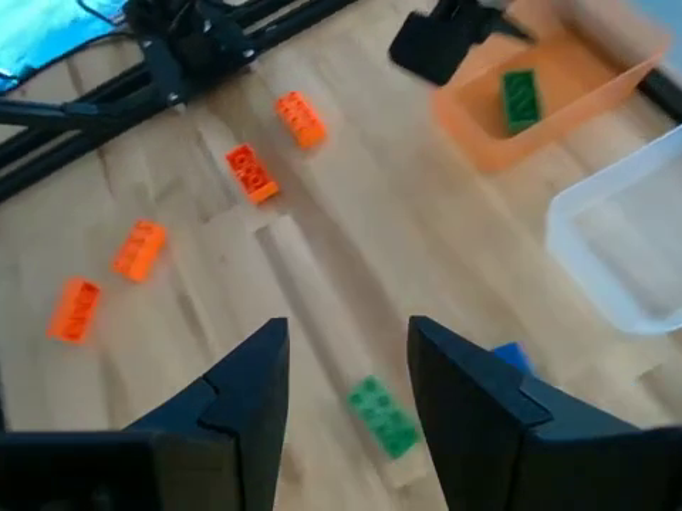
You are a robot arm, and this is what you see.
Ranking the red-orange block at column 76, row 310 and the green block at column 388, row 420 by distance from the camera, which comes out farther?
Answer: The red-orange block
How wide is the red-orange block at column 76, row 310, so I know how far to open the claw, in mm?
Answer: 35 mm
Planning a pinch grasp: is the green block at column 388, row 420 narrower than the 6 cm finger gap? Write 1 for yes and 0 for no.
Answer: 1
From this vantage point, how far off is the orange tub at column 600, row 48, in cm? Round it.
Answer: 47 cm
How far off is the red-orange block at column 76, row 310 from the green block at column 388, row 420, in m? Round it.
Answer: 0.33 m
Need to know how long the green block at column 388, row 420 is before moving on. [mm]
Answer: 67 mm
